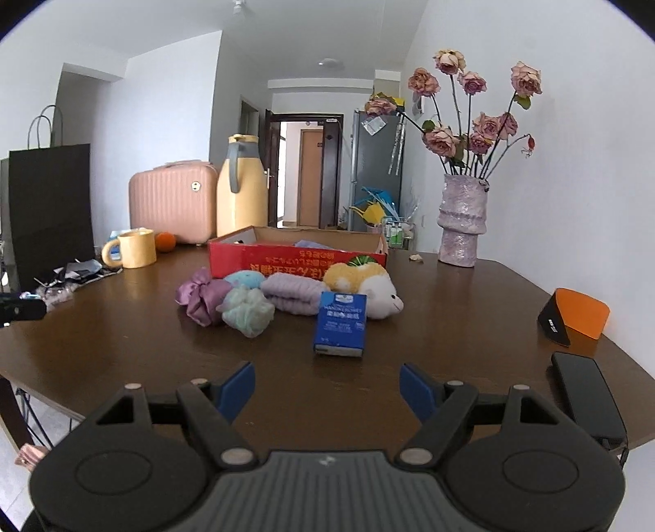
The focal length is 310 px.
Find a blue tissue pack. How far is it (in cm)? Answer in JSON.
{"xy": [342, 313], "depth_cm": 33.8}
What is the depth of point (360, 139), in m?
3.004
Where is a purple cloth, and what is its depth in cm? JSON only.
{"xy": [203, 292], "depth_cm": 37.4}
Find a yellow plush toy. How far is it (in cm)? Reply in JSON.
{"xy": [360, 276], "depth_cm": 46.0}
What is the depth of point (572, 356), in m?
0.295
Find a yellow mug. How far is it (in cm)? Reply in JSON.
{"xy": [137, 244], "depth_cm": 60.4}
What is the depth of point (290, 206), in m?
5.257
